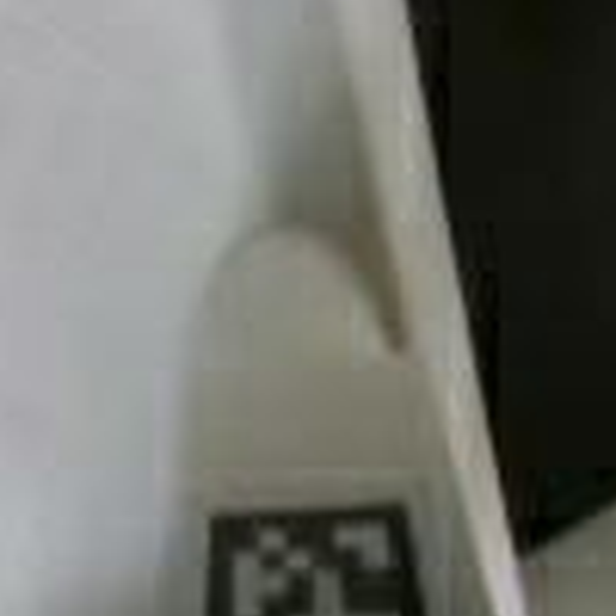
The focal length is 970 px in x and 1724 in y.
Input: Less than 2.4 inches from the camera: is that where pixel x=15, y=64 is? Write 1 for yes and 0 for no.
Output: 0
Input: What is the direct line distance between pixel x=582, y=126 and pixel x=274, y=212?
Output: They're about 1.9 inches apart.
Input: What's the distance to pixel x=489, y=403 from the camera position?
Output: I'd say 6.3 inches.
